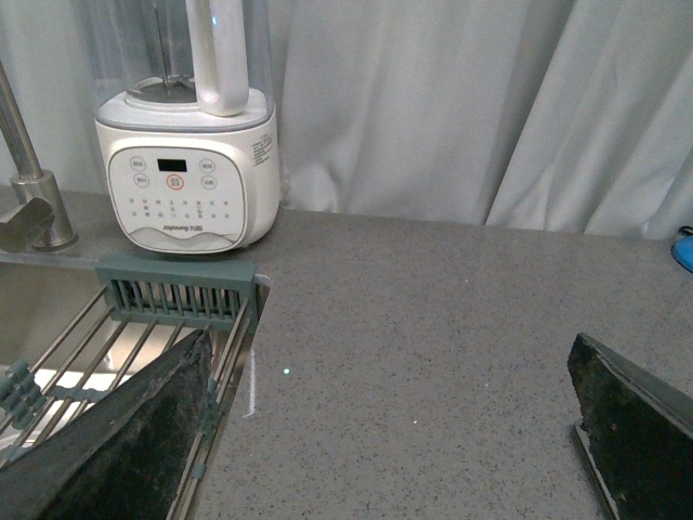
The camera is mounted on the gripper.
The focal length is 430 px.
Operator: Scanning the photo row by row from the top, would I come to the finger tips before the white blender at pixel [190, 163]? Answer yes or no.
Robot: No.
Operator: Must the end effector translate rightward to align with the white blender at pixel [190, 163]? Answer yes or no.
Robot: No.
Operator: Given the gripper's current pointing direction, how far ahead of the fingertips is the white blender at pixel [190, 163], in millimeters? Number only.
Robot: 375
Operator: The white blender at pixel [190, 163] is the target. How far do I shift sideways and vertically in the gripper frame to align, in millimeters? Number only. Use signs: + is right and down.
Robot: (-177, 68)
